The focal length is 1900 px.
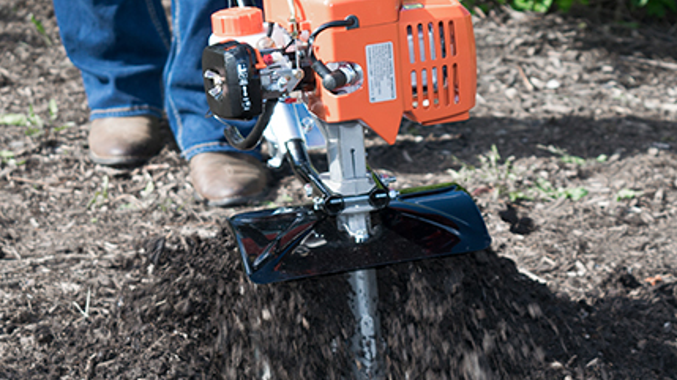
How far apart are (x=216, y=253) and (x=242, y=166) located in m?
1.47

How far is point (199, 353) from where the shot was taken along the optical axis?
3.97m

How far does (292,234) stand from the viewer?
3.50 meters

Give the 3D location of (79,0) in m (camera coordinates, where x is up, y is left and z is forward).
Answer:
(0.58, 0.79, 5.82)

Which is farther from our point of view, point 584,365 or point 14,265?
point 14,265

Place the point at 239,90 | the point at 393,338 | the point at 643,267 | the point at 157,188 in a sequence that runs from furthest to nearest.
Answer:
1. the point at 157,188
2. the point at 643,267
3. the point at 393,338
4. the point at 239,90

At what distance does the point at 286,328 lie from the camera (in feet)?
12.3

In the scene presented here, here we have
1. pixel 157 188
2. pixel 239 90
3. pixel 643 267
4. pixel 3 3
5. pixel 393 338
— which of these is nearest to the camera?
pixel 239 90

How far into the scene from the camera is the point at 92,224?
5488 millimetres

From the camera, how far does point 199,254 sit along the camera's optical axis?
4.27 m

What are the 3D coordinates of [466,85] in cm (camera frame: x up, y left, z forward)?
(18, -22, 323)

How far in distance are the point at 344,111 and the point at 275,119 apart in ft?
2.25

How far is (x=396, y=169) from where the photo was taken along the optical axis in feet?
19.8

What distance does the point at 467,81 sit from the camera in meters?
3.24

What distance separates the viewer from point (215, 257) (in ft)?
13.6

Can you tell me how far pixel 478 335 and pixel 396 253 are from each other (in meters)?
0.42

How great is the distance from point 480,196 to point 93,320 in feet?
5.27

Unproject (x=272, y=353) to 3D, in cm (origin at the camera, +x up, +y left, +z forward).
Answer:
(-33, 13, 377)

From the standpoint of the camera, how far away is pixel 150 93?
6227 mm

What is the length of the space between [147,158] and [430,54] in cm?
305

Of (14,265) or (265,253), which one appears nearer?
(265,253)

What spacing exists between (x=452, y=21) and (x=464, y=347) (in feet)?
2.57

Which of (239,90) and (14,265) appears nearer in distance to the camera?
(239,90)
